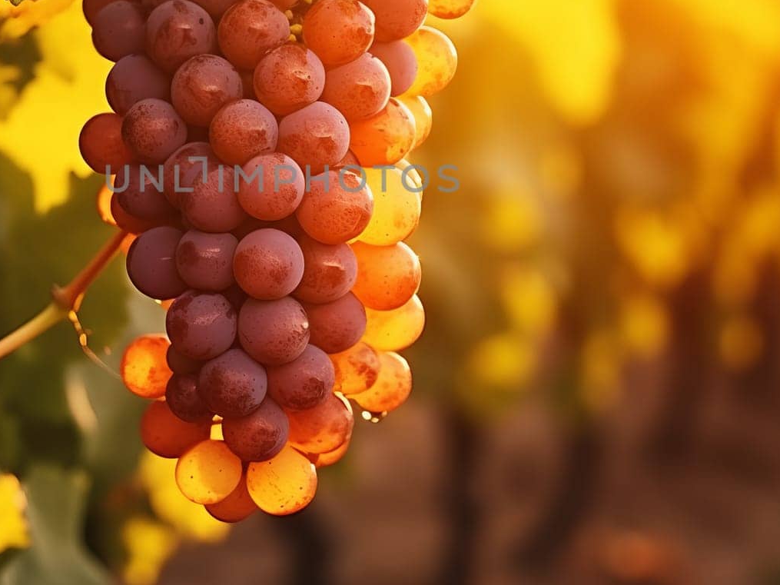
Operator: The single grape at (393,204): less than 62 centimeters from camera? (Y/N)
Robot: Y
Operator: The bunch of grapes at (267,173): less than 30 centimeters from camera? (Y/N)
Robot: N
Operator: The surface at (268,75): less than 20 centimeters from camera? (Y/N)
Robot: N
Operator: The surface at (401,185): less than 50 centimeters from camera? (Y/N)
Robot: Y
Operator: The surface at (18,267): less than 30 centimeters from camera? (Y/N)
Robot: N
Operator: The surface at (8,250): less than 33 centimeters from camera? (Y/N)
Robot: N
